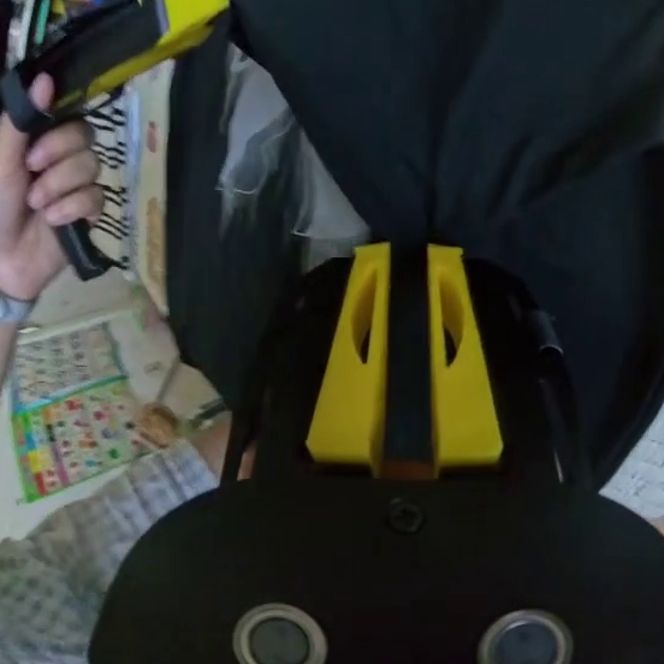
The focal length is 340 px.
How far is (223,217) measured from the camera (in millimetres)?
246

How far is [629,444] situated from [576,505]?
9.2cm

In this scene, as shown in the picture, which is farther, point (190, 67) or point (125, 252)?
point (125, 252)

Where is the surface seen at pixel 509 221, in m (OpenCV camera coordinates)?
(0.064, -0.038, 0.106)

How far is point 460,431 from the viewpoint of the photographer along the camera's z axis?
0.064 metres

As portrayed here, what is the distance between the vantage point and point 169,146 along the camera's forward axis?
0.293 meters

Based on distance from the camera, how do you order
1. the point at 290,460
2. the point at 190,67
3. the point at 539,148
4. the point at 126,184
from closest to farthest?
the point at 290,460
the point at 539,148
the point at 190,67
the point at 126,184

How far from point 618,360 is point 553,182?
2.70 inches

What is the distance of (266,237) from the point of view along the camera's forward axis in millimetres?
210

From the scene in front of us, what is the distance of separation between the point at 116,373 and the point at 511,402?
1.646m

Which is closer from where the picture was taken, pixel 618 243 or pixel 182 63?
pixel 618 243

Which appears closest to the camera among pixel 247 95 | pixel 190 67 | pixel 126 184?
pixel 247 95

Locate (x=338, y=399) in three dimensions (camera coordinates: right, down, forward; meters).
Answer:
(0.001, 0.015, 0.074)

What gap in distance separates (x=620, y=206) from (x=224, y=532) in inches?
5.27

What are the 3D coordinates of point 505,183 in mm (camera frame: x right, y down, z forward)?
(61, -51, 100)

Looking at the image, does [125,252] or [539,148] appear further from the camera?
[125,252]

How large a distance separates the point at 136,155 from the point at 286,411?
19.46 inches

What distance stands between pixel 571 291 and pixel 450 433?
0.248 feet

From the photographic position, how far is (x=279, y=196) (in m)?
0.189

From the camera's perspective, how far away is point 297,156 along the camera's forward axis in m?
0.168

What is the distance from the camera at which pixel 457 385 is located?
7.1 centimetres

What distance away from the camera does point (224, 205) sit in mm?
239

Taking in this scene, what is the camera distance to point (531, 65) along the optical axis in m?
0.075
